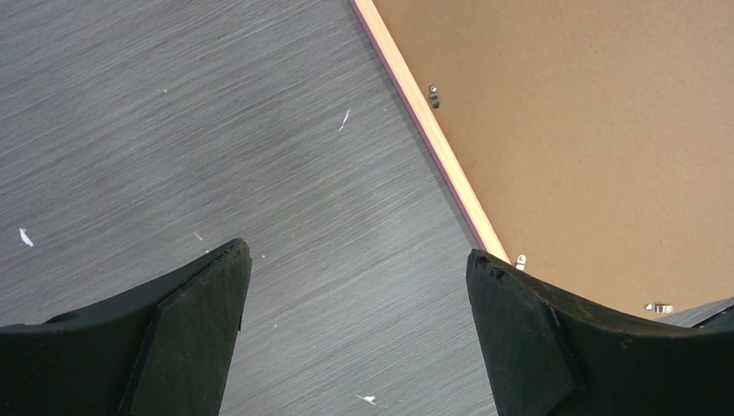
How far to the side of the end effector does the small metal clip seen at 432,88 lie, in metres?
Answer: 0.070 m right
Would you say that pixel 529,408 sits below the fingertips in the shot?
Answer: yes
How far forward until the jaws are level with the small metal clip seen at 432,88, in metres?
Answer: 0.253 m
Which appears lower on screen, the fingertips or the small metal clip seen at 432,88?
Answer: the fingertips
